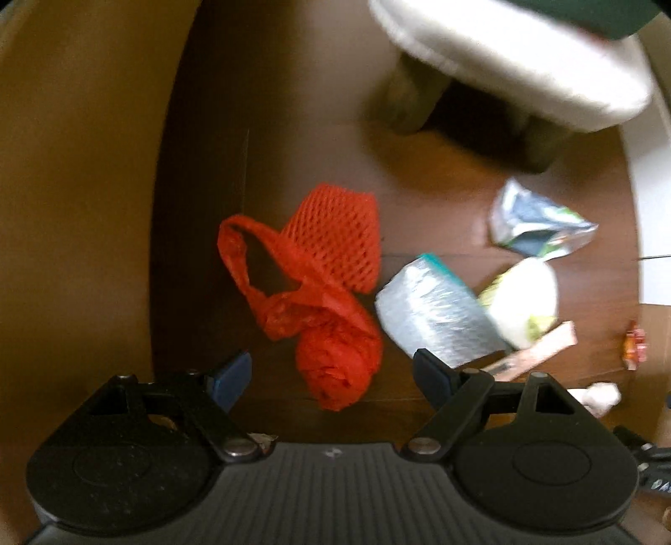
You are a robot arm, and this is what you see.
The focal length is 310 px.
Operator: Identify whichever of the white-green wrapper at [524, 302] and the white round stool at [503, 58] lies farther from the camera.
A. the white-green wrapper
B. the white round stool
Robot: A. the white-green wrapper
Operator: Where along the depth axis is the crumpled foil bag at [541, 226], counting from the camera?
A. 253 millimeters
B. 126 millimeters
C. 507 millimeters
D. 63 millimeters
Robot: A. 253 millimeters
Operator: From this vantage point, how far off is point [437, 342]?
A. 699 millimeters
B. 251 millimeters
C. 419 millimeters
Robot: B. 251 millimeters
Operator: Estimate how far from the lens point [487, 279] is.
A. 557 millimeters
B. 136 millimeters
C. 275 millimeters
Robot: C. 275 millimeters
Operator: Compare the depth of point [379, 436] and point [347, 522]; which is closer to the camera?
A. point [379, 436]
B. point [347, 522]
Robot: B. point [347, 522]
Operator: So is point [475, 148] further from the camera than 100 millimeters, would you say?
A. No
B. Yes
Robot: B. Yes
